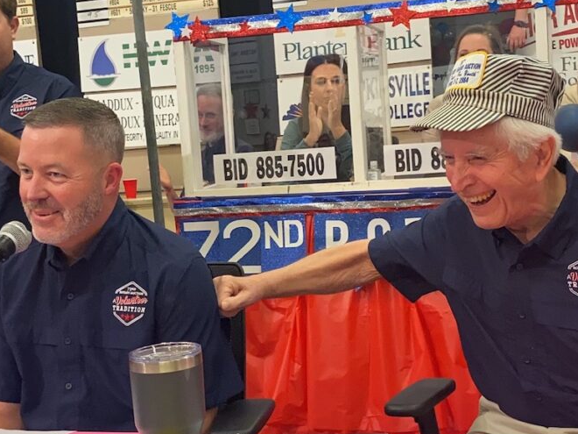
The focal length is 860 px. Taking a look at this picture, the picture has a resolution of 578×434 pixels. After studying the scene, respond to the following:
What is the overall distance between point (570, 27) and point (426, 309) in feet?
4.71

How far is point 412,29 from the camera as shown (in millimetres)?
4792

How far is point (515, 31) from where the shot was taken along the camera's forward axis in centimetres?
352

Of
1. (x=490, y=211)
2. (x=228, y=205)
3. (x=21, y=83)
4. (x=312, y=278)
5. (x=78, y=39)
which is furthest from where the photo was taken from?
(x=78, y=39)

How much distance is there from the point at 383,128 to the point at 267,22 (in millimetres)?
660

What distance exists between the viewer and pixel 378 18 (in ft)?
11.5

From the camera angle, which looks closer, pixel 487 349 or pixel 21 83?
pixel 487 349

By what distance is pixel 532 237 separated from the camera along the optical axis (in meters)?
1.81

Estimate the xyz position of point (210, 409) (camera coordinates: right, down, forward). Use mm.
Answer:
(-169, 415, 1855)

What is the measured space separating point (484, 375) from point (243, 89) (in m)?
2.48

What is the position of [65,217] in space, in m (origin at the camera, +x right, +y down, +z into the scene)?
(-0.50, 0.00, 1.92)

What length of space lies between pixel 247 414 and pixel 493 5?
7.12ft

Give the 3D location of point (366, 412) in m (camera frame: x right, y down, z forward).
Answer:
(0.30, 0.74, 3.28)

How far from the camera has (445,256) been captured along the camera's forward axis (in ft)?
6.43

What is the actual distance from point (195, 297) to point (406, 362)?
1.48m

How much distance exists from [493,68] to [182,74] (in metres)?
2.27

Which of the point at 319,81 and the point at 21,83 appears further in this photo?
the point at 319,81

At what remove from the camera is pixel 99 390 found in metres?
1.92

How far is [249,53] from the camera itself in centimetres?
438

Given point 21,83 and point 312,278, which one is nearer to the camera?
point 312,278

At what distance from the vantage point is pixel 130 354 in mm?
1338

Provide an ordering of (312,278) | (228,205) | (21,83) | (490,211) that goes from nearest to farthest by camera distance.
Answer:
(490,211), (312,278), (21,83), (228,205)

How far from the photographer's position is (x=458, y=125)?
1.68 metres
